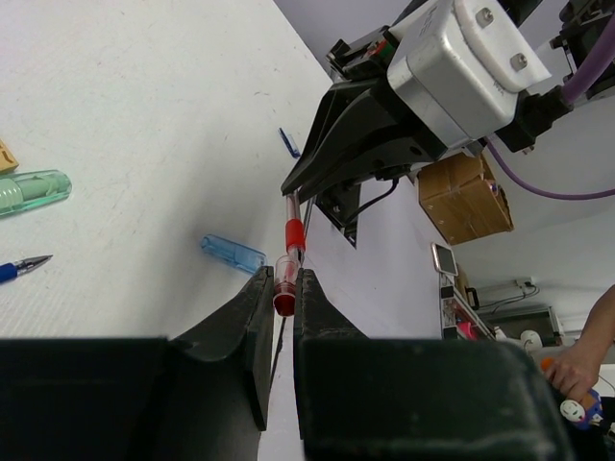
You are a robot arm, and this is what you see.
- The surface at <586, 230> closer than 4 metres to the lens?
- Yes
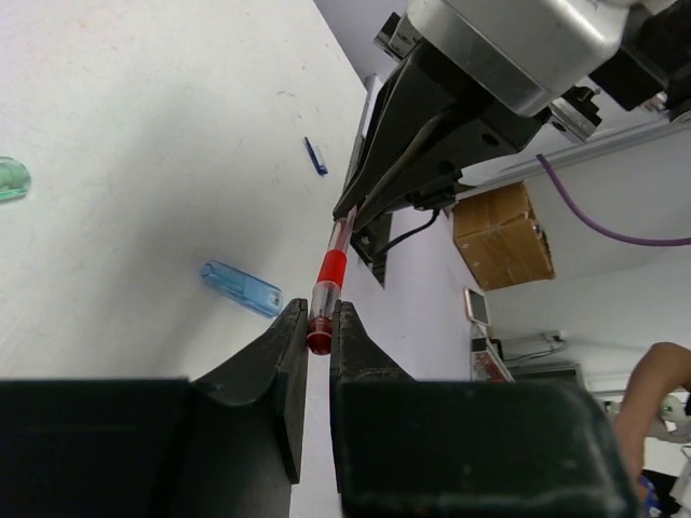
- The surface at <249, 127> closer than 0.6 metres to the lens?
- Yes
